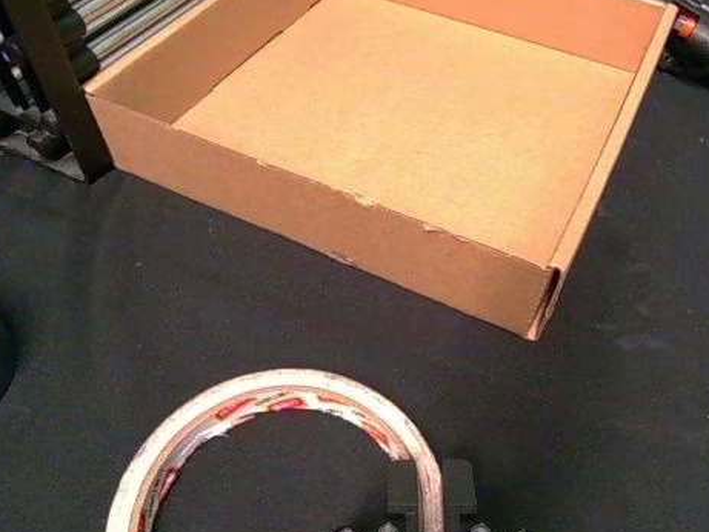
[request] Give the pixel coordinates of the white tape.
[reply] (282, 385)
[request] What's the as-the-crow-flies distance from the point at (314, 219) to the point at (122, 349)? Roughly is fine.
[reply] 3 inches
[request] i need the depth for the point at (366, 275)
Roughly is fine.
[reply] 9 inches
